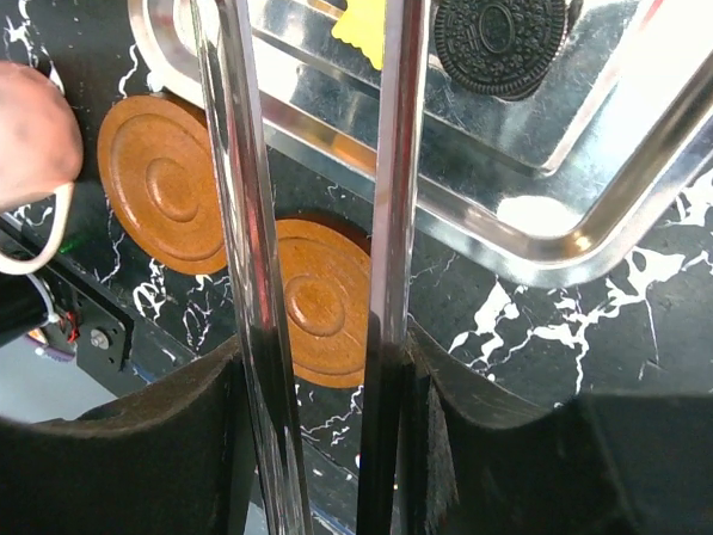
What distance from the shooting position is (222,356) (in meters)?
0.105

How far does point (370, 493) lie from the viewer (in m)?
0.107

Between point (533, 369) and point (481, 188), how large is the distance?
97 millimetres

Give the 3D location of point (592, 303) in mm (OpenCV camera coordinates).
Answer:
(106, 16, 209)

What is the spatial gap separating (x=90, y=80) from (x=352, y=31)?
0.183 m

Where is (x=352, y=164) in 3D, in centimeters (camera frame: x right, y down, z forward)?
(-0.2, -4.8, 22.0)

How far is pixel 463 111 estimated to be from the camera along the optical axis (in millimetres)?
197

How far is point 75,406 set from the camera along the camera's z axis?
496 mm

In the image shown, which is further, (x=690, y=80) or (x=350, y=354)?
(x=350, y=354)

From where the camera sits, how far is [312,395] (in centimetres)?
31.7

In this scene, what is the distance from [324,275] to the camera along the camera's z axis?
258 millimetres

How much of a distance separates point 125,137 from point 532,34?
0.224 metres

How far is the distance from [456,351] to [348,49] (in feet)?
0.519

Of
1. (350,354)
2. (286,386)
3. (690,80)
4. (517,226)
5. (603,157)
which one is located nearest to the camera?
(286,386)

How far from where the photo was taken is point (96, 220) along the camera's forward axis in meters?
0.336

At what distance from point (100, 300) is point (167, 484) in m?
0.367

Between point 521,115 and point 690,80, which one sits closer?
point 690,80

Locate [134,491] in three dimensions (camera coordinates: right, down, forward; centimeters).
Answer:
(-2.6, 2.6, 5.4)

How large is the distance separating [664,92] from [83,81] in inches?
11.94

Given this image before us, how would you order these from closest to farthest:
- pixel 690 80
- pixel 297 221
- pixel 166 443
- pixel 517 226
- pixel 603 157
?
pixel 166 443
pixel 690 80
pixel 603 157
pixel 517 226
pixel 297 221

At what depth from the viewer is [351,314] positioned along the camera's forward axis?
0.858 ft

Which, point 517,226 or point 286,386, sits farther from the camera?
point 517,226

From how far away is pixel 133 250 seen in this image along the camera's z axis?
1.090ft
